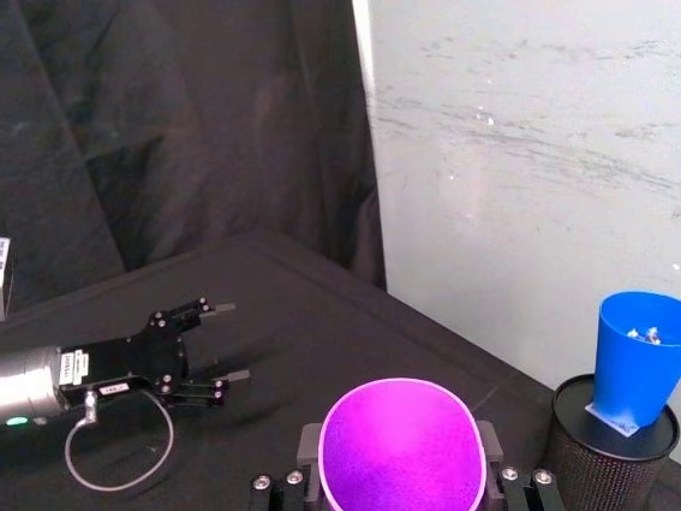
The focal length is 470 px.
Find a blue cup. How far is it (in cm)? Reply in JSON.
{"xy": [647, 350], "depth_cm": 28.8}
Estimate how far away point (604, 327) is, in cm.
30.7
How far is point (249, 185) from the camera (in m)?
0.867
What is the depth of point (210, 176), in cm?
82.8
